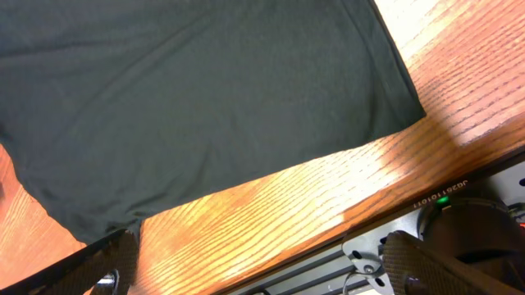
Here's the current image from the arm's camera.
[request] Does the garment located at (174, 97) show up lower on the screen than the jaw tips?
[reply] No.
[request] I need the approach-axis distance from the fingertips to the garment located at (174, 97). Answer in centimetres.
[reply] 23.4 cm along the approach axis.
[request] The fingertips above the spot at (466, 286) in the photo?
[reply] Yes.
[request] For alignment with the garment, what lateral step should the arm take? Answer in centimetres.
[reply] About 10.2 cm to the left.
